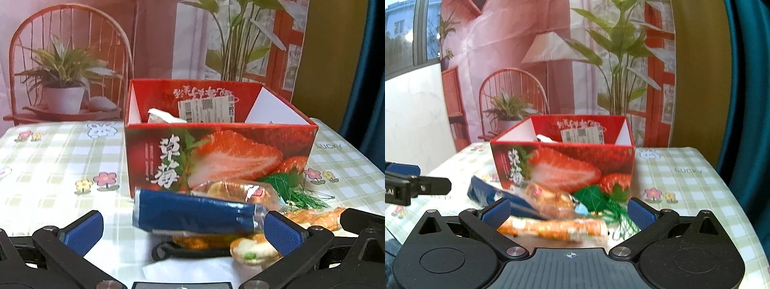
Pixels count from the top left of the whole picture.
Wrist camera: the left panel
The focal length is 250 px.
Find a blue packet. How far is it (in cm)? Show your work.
Position in the image: (194, 212)
Edges: (198, 235), (202, 195)
Span in the image = √((202 - 198)² + (235 - 195)²) = 40 px
Real span ≈ 4.1 cm
Depth = focal length · real span / span in the image = 250 · 4.1 / 40 = 25.6 cm
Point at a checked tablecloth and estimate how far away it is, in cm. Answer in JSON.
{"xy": [37, 168], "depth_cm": 43.6}
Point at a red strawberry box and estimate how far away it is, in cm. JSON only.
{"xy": [221, 155], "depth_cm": 37.4}
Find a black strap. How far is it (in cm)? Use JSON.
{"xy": [174, 251], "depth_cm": 25.1}
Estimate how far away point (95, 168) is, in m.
0.460
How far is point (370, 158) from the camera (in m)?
0.603
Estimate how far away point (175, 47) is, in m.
0.667
